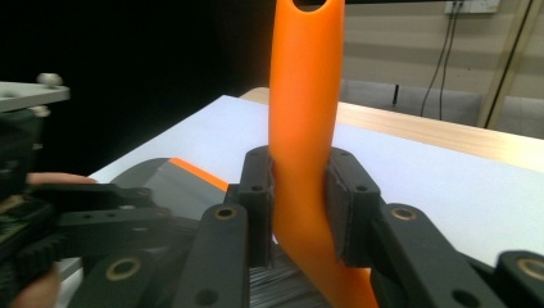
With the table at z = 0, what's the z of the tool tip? Approx. 163 millimetres.
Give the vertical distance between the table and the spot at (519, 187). Approx. 0 millimetres.
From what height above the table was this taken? Approx. 235 millimetres.
